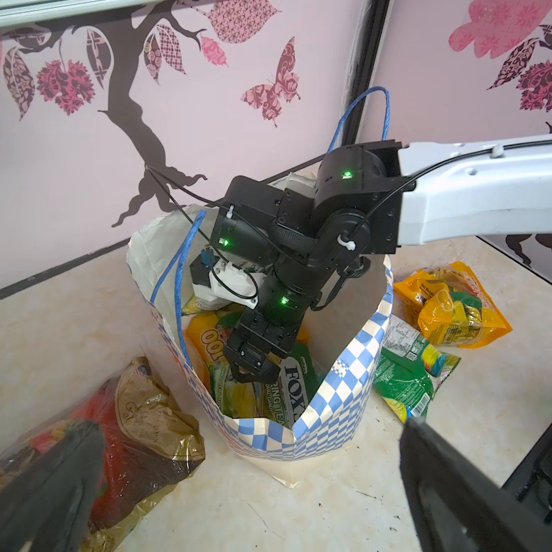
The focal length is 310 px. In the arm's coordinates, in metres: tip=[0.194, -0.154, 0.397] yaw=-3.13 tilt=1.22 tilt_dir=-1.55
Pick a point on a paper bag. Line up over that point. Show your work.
Paper bag: pixel (326, 420)
Where the gripper would land: (256, 540)
Error right in the image: about 0.058 m
Error up in the image: about 0.053 m
Image right, in the arm's axes = (cos(yaw), sin(yaw)) = (cos(-3.13), sin(-3.13)) = (-1.000, -0.012)
Image up, in the arm's axes = (-sin(yaw), cos(yaw)) = (0.012, -1.000)
Move = error right * image right + error up * image up = 0.058 * (-1.000, -0.012) + 0.053 * (0.012, -1.000) = (-0.057, -0.054) m
Target = tip + move = (0.194, -0.154) + (-0.057, -0.054) = (0.137, -0.208) m
Distance to move = sqrt((-0.057)^2 + (-0.054)^2) = 0.079 m
Lined up already (within 0.02 m)? 0.079 >= 0.02, so no
